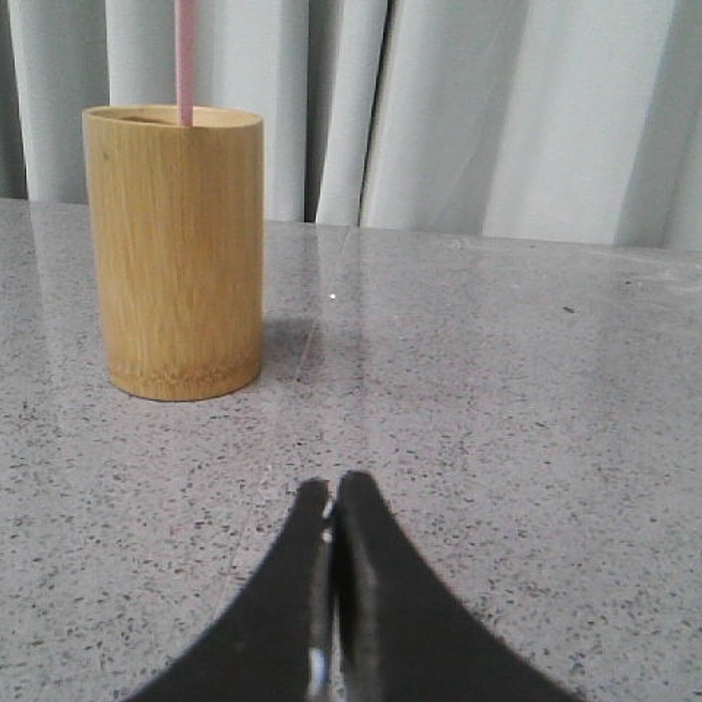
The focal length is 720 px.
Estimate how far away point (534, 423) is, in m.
0.346
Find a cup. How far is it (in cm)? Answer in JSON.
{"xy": [176, 190], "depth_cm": 30.3}
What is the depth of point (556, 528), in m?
0.272
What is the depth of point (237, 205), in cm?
32.1
